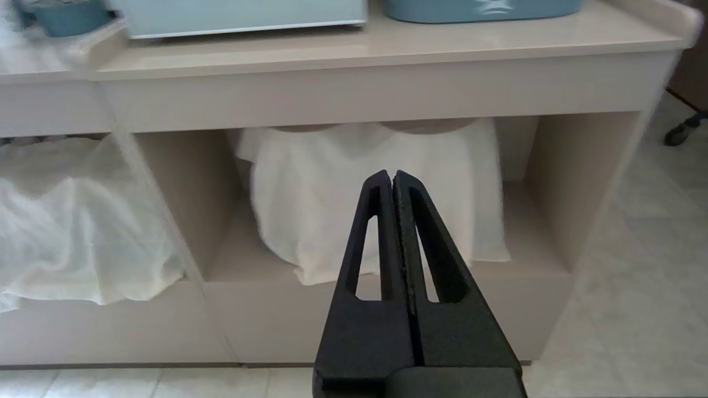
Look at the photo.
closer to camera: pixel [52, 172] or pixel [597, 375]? pixel [52, 172]
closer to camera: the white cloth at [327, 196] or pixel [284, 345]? the white cloth at [327, 196]
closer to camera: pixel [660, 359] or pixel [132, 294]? pixel [132, 294]
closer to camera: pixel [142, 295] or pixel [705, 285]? pixel [142, 295]
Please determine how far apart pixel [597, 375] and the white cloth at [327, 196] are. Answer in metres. 0.923 m
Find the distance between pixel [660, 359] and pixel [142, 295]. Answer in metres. 1.390 m
